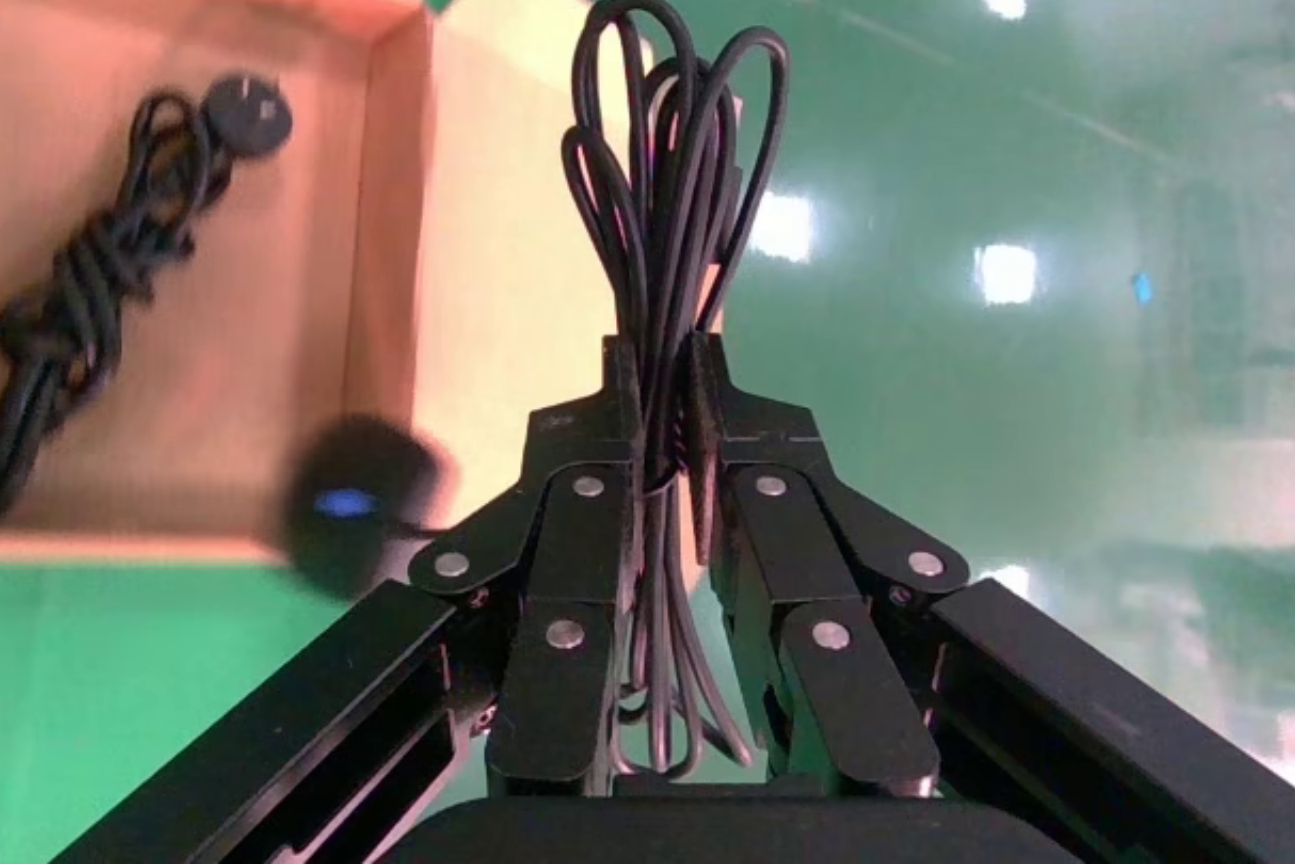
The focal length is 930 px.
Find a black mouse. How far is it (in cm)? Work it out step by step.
Pixel: (368, 470)
Endpoints: (337, 596), (384, 421)
Apparent size = sqrt((384 - 337)**2 + (596 - 421)**2) = 181 px
True size ~ 8.1 cm
Distance = focal length * true size / apparent size = 930 * 8.1 / 181 = 41.6 cm
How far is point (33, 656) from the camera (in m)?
0.35
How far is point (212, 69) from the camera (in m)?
0.40
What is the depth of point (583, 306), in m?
0.50
